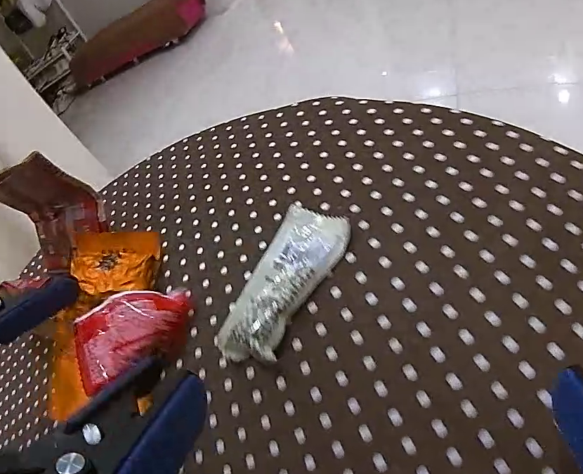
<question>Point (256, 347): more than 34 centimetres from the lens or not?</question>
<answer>No</answer>
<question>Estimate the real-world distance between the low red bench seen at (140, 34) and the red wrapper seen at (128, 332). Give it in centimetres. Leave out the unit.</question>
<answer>302</answer>
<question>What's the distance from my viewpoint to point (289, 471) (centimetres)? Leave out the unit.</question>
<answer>14</answer>
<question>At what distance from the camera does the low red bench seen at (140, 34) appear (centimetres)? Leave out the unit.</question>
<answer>264</answer>
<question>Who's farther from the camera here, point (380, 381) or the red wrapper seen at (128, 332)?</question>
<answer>red wrapper seen at (128, 332)</answer>
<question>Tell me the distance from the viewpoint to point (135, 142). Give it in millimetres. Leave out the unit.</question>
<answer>2037</answer>
